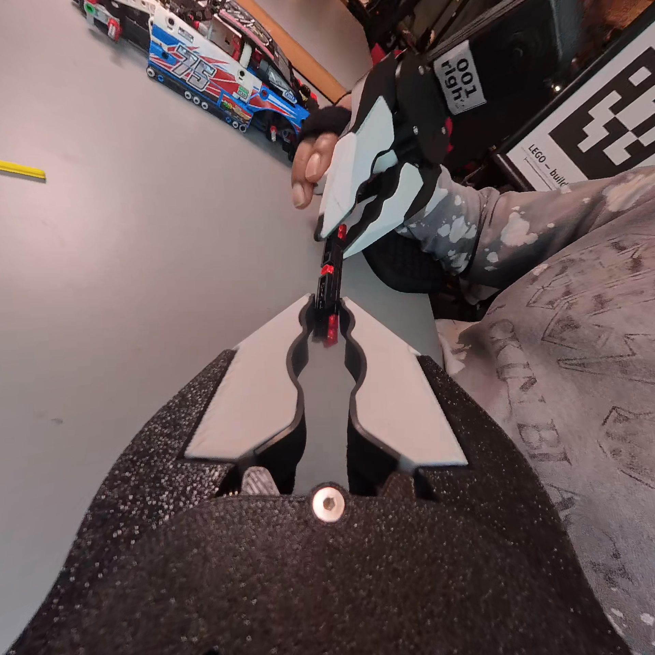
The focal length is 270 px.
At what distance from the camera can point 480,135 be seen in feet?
3.08

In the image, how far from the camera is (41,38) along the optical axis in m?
0.21

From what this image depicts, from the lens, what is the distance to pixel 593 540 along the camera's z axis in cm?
18.9

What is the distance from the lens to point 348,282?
0.981 feet

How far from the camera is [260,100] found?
0.959ft

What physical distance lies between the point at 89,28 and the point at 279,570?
0.42 meters

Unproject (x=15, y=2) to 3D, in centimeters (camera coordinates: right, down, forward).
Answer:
(-23.8, -24.7, 20.9)

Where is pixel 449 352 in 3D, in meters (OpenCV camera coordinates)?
(0.152, 0.031, 0.344)

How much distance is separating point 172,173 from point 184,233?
0.06 metres

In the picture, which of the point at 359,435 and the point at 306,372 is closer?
the point at 359,435

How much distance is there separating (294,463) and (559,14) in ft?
0.80

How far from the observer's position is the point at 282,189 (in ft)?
1.01

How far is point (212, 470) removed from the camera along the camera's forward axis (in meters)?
0.06

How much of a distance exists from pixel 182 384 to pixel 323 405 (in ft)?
0.32

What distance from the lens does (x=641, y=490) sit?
180 mm

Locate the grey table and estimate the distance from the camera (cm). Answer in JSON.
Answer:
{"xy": [142, 248], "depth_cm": 17.9}

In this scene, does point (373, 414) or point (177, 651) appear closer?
point (177, 651)

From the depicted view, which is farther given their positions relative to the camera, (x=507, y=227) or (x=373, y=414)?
(x=507, y=227)
